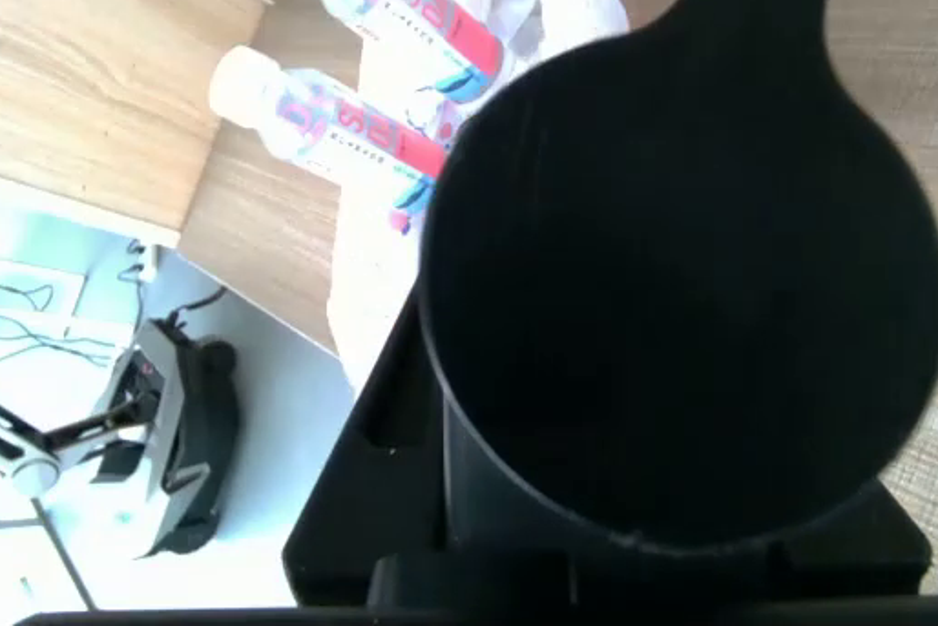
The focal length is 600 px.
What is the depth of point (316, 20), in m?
0.654
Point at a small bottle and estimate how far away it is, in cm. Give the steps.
Pixel: (323, 132)
Opposite edges: (303, 166), (349, 90)
Span in the image = √((349 − 303)² + (166 − 90)²) = 89 px
True span ≈ 5.3 cm
Distance from the camera = focal length × true span / span in the image = 600 × 5.3 / 89 = 35.7 cm
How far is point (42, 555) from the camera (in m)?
2.246
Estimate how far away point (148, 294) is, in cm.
206.0
